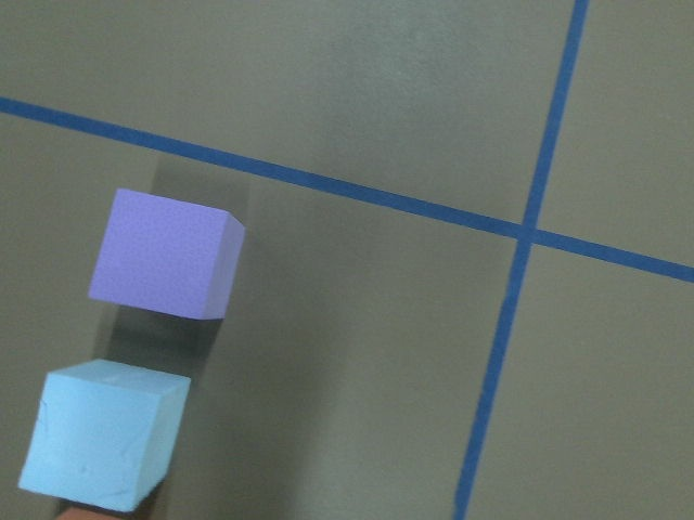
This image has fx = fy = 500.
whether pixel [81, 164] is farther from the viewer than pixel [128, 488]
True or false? true
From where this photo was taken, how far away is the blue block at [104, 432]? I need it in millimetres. 260 mm
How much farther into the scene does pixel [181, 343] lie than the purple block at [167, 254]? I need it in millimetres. 55 mm
